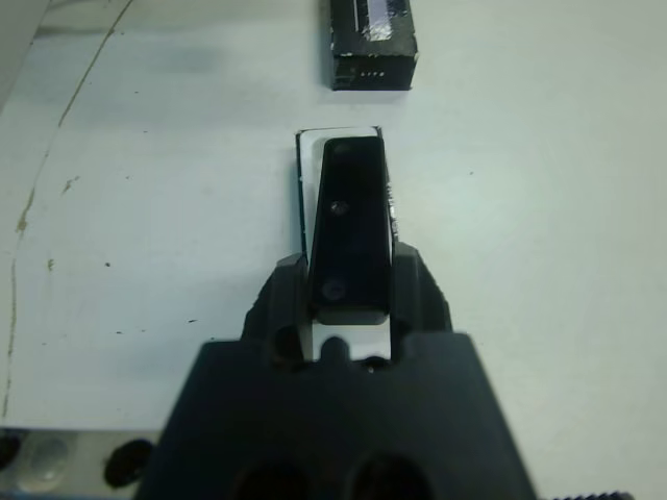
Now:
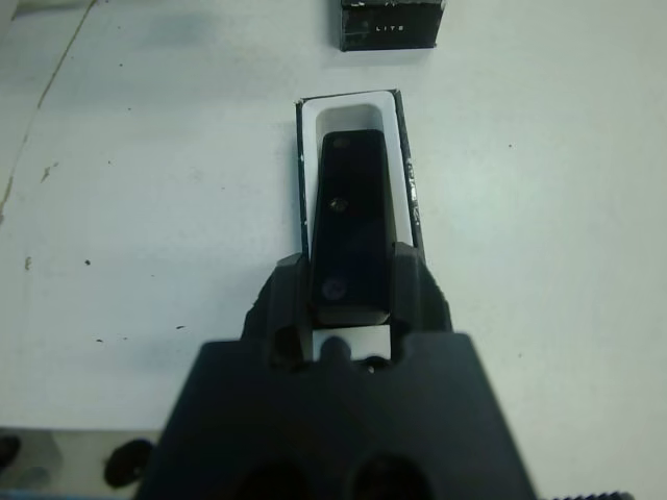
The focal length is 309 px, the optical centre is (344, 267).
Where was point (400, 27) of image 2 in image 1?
[381, 73]
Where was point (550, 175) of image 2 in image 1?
[505, 198]
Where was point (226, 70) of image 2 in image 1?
[233, 102]
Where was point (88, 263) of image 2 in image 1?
[107, 264]
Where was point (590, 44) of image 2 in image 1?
[541, 89]
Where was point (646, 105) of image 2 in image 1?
[587, 141]
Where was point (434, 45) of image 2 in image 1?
[409, 88]
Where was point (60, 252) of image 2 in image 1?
[81, 256]
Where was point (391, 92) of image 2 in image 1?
[374, 128]
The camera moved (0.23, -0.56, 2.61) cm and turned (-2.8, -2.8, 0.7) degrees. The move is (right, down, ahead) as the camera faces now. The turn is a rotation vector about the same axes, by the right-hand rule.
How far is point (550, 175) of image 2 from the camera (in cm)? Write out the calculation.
Same point in image 1: (505, 198)
Lens distortion: small
Corrected for the turn = (505, 198) rotated by (2.8, 2.8, -0.7) degrees = (526, 178)
Shift in x = 526 - 550 = -24 px
Pixels from centre = 526 - 344 = 182 px
Depth = (focal length * move right - pixels from centre * move ahead) / shift = (309 * 0.23 - 182 * 2.61) / (-24) = (71.07 - 475.02) / (-24) = -403.95 / (-24) = 16.8 cm
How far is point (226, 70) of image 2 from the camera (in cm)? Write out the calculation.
Same point in image 1: (233, 102)
Lens distortion: small
Corrected for the turn = (233, 102) rotated by (2.8, 2.8, -0.7) degrees = (245, 86)
Shift in x = 245 - 226 = 19 px
Pixels from centre = 245 - 344 = -99 px
Depth = (focal length * move right - pixels from centre * move ahead) / shift = (309 * 0.23 - (-99) * 2.61) / 19 = (71.07 - (-258.39)) / 19 = 329.46 / 19 = 17.3 cm
